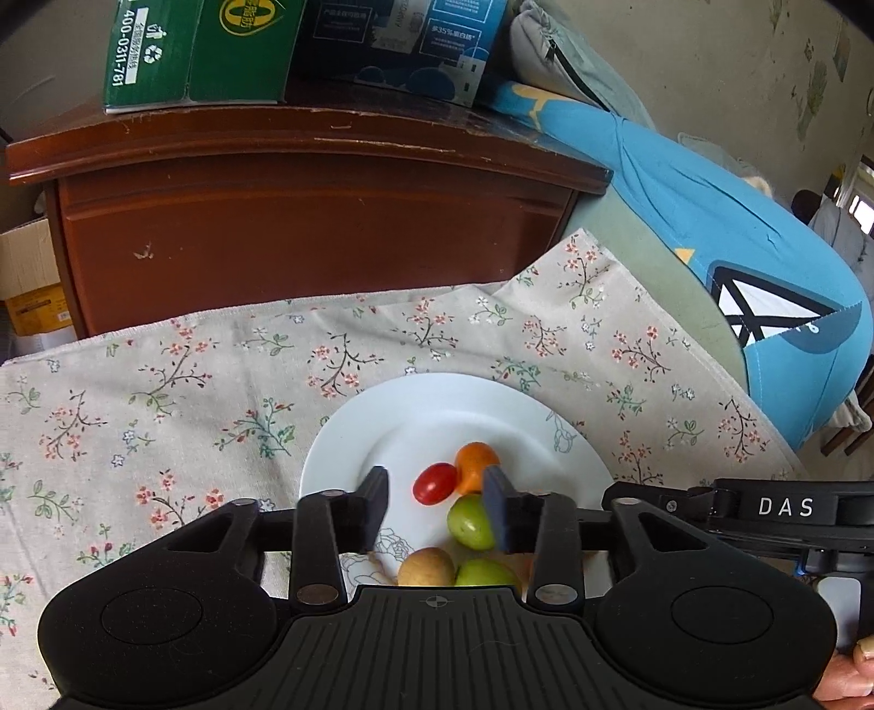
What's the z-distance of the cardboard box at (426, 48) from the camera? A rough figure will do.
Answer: about 14 inches
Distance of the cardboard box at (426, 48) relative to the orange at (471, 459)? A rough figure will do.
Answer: about 18 inches
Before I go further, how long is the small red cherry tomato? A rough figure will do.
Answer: about 1 inch
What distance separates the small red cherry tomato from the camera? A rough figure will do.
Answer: about 9 inches
